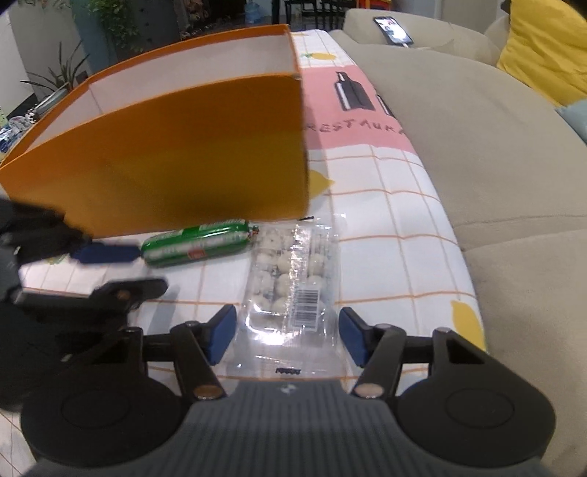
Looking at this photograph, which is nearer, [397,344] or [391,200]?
[397,344]

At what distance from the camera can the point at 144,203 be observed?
18.9 cm

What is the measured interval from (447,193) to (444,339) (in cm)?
21.1

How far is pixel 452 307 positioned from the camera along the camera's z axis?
0.521 feet

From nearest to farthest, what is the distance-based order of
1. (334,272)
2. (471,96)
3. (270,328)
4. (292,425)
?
1. (292,425)
2. (270,328)
3. (334,272)
4. (471,96)

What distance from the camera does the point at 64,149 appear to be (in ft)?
0.45

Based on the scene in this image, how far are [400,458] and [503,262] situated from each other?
235mm

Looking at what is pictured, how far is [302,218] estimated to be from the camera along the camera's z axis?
212 mm

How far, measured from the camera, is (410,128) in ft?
1.00

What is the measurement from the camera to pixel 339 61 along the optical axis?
453 millimetres

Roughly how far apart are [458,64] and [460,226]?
60.4cm

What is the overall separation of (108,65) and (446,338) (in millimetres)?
3258

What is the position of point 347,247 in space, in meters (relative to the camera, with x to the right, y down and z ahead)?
(0.042, 0.000, 0.195)

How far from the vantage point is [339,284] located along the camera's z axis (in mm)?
178

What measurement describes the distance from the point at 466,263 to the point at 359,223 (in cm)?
10.1

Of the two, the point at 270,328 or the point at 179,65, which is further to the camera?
the point at 179,65

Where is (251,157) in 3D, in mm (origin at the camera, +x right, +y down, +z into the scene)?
(-24, -56, 164)

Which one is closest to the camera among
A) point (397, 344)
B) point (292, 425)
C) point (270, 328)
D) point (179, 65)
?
point (292, 425)

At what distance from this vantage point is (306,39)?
0.62 m

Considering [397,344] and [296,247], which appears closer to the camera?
[397,344]

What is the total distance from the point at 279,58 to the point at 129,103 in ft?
0.72

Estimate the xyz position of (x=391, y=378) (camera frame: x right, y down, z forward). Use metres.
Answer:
(0.026, 0.034, 0.062)

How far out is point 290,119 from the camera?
5.64 inches
